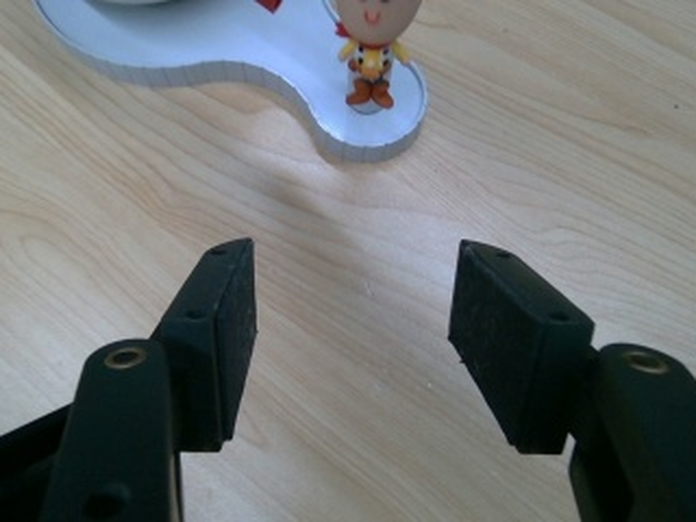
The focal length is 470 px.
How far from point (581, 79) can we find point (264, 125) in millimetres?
168

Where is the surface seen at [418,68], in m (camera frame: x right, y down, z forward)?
(0.037, -0.102, 0.252)

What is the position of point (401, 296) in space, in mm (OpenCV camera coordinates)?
(24, 16, 217)

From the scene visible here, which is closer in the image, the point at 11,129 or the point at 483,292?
the point at 483,292

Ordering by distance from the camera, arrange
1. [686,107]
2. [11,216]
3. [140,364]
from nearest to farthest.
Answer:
[140,364]
[11,216]
[686,107]

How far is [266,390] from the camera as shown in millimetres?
202

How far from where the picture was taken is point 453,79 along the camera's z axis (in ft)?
0.824

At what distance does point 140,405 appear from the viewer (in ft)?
0.192

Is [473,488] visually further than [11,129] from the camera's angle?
No

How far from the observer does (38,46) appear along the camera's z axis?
24.7 centimetres

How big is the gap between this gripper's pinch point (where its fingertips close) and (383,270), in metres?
0.108

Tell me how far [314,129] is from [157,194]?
0.083 metres

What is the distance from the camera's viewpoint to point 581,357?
0.076 m

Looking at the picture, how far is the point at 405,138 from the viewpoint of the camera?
0.745 ft

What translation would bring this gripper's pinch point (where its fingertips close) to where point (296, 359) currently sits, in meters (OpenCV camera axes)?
(-0.024, 0.035, 0.094)

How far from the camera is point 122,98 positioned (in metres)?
0.240

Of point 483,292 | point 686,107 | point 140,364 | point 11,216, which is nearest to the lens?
point 140,364

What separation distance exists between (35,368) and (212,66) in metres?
0.166

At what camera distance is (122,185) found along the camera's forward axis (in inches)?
8.91

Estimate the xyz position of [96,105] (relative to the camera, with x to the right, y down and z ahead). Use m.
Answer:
(-0.132, -0.082, 0.239)

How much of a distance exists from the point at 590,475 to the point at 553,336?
0.020 meters

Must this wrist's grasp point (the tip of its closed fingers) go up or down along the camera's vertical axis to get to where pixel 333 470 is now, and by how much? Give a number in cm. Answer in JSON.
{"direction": "down", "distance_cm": 7.8}

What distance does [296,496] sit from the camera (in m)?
0.191

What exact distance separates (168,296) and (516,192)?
17.3cm

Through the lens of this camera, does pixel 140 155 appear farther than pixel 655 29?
No

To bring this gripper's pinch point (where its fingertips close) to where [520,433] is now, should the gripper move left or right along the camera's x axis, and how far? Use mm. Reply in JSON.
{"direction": "right", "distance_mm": 28}

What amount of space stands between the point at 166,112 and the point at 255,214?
0.248 ft
